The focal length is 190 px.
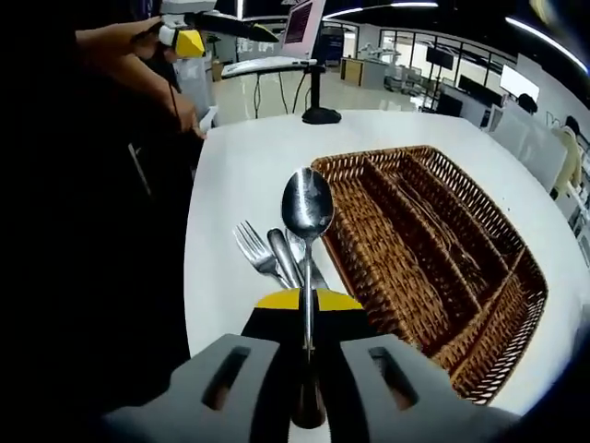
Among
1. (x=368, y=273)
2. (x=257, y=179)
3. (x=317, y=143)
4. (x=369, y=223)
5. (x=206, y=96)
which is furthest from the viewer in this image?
(x=206, y=96)

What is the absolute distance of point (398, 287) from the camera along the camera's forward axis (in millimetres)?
176

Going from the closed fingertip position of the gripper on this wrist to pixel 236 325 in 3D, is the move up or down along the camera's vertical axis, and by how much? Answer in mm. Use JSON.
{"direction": "down", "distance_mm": 60}

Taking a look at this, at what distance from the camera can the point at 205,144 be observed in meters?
0.406

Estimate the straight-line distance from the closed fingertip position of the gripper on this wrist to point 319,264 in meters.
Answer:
0.076

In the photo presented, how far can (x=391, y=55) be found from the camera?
3.761 metres

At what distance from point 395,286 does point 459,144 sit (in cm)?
54.9

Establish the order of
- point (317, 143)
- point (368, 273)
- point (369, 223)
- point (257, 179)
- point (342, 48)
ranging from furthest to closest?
1. point (342, 48)
2. point (317, 143)
3. point (257, 179)
4. point (369, 223)
5. point (368, 273)

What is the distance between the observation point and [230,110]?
2.862 meters

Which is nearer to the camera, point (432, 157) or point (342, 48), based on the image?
point (432, 157)

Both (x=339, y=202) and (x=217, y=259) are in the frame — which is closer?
(x=217, y=259)

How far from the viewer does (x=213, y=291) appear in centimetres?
17.6

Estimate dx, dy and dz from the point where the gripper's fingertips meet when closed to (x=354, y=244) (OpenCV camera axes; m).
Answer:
(0.033, -0.020, 0.041)

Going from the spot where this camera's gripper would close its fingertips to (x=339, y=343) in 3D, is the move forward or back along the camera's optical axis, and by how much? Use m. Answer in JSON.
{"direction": "back", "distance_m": 0.070}

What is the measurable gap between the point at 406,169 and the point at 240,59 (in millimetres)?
6955

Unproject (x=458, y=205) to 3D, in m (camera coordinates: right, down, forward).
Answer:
(0.207, 0.000, 0.204)

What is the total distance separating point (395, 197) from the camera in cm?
22.2

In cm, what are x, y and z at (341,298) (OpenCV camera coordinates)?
(1.9, 5.0, 9.5)

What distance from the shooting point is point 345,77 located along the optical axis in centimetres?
449.9

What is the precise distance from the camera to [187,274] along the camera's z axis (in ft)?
0.614

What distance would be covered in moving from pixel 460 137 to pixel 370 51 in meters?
5.394

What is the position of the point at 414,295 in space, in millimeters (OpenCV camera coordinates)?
(115, 95, 166)

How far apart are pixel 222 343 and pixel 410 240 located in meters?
0.217

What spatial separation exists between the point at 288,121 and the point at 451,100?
14.501 ft

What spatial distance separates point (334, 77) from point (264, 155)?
6.255 meters

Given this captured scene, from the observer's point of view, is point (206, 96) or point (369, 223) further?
point (206, 96)

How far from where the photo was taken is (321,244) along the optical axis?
0.729ft
